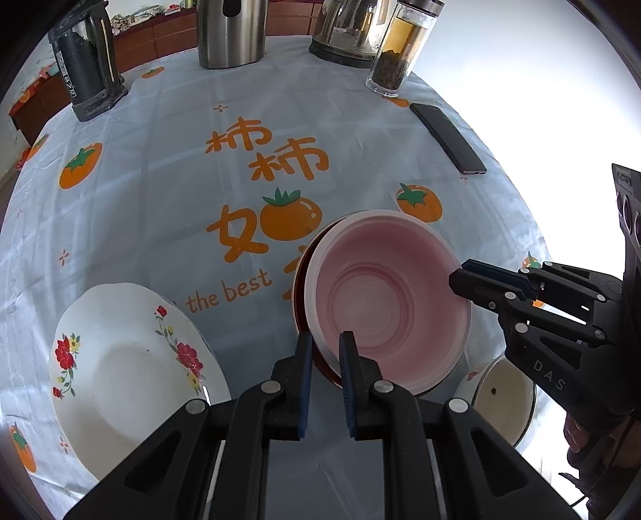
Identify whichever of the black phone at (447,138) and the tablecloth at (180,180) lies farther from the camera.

The black phone.

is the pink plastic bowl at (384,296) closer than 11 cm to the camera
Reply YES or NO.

NO.

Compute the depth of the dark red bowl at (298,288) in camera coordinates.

About 14.1 cm.

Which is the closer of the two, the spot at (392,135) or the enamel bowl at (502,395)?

The enamel bowl at (502,395).

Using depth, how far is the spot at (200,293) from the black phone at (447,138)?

About 40.6 cm.

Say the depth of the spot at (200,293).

About 18.6 cm.

